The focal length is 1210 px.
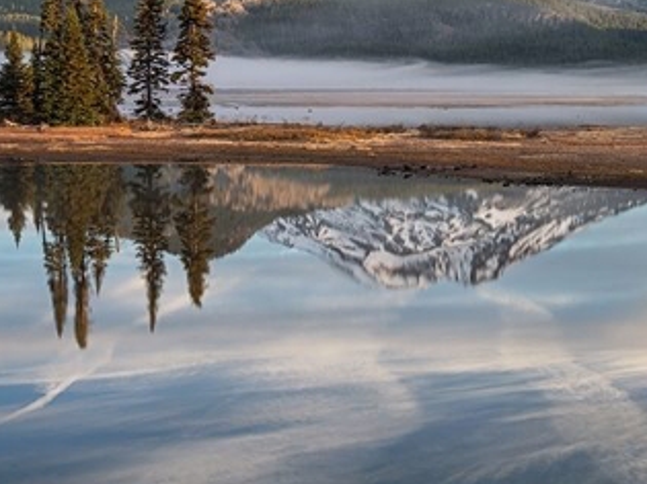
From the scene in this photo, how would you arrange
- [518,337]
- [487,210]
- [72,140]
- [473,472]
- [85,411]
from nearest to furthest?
[473,472] → [85,411] → [518,337] → [487,210] → [72,140]

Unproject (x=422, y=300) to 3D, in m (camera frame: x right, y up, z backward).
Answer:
(1.99, -1.18, -24.41)

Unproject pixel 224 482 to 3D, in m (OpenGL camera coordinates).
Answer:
(-1.02, -2.52, -13.04)

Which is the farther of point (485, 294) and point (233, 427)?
point (485, 294)

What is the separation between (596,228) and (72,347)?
21.1 m

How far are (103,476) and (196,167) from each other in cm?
5198

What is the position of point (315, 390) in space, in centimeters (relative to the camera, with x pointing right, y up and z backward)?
(-10, -204, -1686)

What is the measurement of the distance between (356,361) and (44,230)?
19677mm

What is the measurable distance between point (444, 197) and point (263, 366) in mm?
29558

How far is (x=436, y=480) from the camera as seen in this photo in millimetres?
12902

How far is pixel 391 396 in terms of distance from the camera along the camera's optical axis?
16483 millimetres

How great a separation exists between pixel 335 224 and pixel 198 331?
59.5 ft

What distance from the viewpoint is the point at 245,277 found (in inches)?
1078

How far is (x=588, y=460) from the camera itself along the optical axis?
530 inches

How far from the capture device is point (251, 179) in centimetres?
5722

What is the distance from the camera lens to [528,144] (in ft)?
251

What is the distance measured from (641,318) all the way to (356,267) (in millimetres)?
9054

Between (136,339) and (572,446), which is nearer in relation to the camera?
(572,446)

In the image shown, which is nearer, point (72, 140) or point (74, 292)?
point (74, 292)

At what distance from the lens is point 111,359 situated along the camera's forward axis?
1890 centimetres

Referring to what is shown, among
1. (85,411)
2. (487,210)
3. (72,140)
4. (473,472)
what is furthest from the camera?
(72,140)

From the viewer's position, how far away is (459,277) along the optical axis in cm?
2727

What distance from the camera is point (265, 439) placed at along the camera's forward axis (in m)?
14.6
